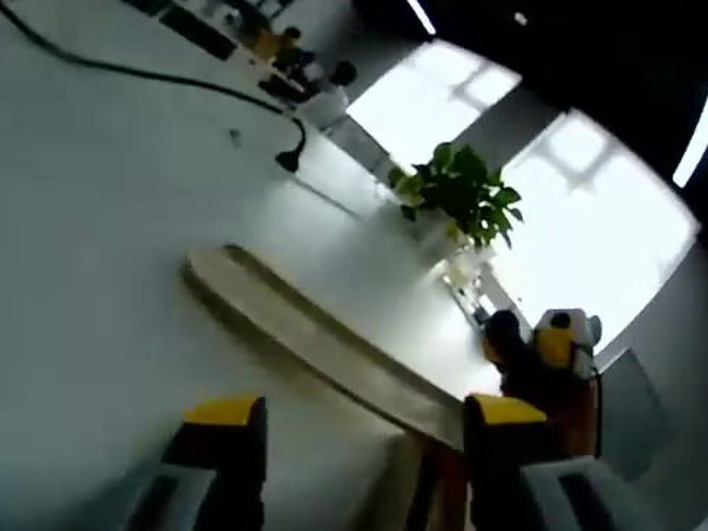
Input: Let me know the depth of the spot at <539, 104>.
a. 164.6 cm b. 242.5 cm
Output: b.
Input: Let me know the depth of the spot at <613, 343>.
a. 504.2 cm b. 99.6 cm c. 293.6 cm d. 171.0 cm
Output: d.
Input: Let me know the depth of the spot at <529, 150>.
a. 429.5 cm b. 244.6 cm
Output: b.
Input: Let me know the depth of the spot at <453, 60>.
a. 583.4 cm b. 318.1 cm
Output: b.
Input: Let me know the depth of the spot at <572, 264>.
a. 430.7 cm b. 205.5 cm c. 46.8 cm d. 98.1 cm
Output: b.
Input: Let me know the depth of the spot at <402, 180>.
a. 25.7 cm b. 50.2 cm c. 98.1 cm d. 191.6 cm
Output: c.
